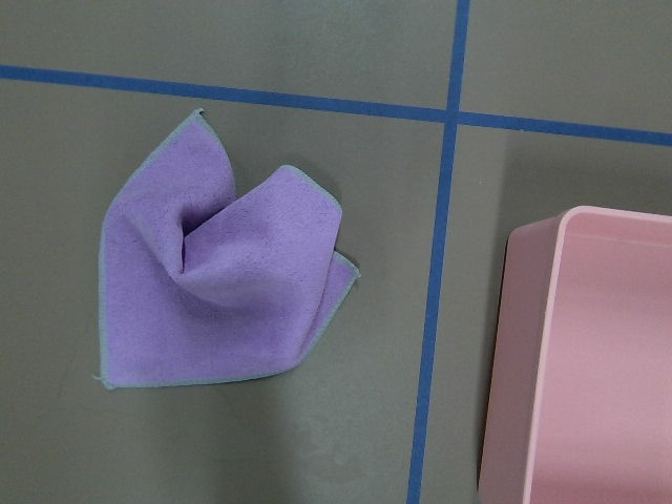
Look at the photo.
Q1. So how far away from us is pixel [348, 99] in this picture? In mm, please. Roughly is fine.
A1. about 379 millimetres

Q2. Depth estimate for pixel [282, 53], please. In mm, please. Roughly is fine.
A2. about 377 millimetres

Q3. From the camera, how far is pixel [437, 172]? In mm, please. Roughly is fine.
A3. about 383 millimetres

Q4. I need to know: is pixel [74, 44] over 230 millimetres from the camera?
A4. yep

